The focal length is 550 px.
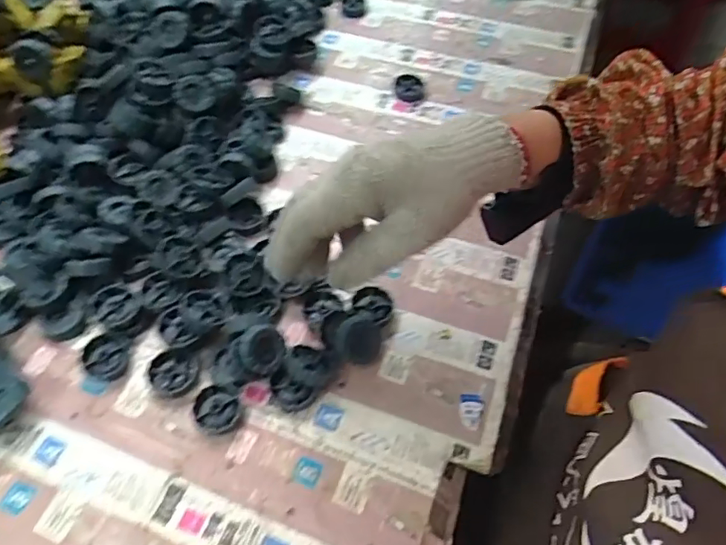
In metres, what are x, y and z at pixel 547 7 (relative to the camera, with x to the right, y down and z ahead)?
(0.239, -0.345, 0.720)

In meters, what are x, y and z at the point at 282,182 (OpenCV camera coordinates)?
(-0.084, -0.093, 0.577)

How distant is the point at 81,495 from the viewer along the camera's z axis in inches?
16.07

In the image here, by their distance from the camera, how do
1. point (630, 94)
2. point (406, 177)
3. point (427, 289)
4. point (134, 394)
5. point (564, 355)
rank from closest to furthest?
point (406, 177) < point (630, 94) < point (134, 394) < point (427, 289) < point (564, 355)

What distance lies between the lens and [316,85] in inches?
25.82

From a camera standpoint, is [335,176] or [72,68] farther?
[72,68]

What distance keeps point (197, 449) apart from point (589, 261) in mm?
1007

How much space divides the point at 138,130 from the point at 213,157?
74 millimetres

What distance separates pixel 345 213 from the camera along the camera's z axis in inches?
13.96

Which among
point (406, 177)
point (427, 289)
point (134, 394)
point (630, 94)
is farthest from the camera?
point (427, 289)

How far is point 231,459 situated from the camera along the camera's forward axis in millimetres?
422

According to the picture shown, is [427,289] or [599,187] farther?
[427,289]

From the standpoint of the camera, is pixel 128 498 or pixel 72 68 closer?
pixel 128 498

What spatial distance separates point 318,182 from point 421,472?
0.23 meters

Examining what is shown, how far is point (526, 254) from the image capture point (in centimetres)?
53.8

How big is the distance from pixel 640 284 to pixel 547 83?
0.78 meters

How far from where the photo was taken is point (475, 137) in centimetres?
35.2

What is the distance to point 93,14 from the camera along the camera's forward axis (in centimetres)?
65.1

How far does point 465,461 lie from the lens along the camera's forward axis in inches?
16.75

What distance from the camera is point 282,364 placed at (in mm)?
443

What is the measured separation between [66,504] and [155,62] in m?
0.42

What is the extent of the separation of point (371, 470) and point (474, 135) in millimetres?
254

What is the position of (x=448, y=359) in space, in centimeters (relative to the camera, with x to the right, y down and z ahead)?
(7.2, 7.4, 47.0)
